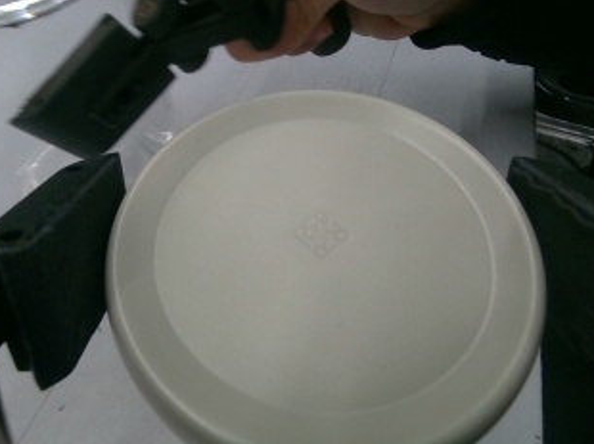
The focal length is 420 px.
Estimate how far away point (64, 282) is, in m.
0.072
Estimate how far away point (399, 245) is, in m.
0.082
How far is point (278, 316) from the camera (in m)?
0.076
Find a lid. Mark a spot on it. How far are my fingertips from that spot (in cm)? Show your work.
Where the fingertips would meet: at (306, 196), depth ≈ 10.8 cm
Lid: at (326, 272), depth ≈ 8.0 cm
Forward = object depth - fingertip depth = 8.0 - 10.8 = -2.8 cm
Right of the fingertips ≈ 0.3 cm
Down from the fingertips ≈ 1.6 cm
Total distance = sqrt(forward^2 + right^2 + down^2) = sqrt((-2.8)^2 + 0.3^2 + 1.6^2) = 3.2 cm
